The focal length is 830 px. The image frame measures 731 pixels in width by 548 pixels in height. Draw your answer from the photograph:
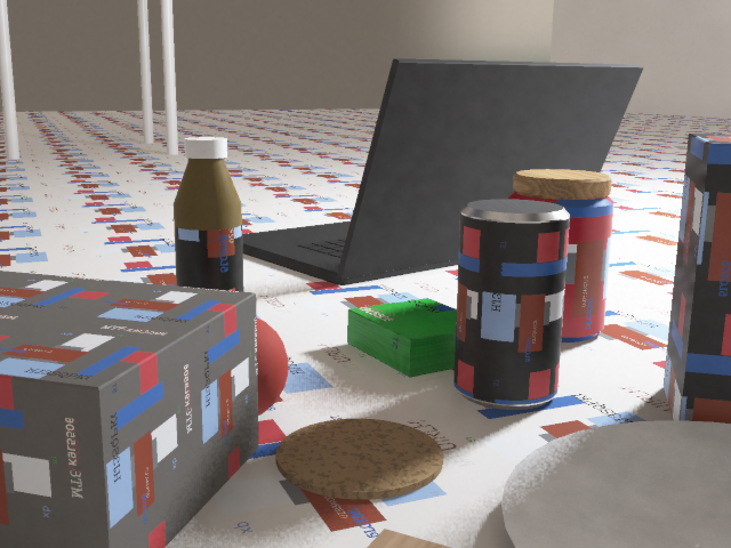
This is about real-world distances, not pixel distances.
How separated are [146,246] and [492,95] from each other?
0.449 m

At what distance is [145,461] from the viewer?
0.336 m

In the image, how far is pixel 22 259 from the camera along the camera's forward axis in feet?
2.977

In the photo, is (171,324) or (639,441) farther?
(639,441)

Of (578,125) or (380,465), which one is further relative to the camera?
(578,125)

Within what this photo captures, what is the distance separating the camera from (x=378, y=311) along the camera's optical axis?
626 mm

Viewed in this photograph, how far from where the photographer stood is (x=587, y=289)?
0.634 m

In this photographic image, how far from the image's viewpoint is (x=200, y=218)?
1.919ft

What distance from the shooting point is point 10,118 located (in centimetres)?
194.6

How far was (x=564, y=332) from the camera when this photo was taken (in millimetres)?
639

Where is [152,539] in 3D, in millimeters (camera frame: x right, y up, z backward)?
(-89, -111, -346)

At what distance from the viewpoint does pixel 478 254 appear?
1.637 ft

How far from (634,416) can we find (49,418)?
0.346 m

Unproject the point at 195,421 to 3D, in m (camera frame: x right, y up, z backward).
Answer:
(-0.077, -0.067, -0.377)

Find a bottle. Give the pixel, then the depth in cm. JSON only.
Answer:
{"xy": [208, 219], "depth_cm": 58.6}

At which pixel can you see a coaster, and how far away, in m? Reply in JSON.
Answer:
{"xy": [359, 459], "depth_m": 0.436}

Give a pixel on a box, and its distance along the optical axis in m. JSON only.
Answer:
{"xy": [722, 275], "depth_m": 0.450}

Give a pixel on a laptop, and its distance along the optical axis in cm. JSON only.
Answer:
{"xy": [455, 159], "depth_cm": 81.1}

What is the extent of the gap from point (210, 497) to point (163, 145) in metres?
2.108

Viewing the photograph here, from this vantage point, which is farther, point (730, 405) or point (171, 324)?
point (730, 405)

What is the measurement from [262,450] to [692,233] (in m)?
0.269
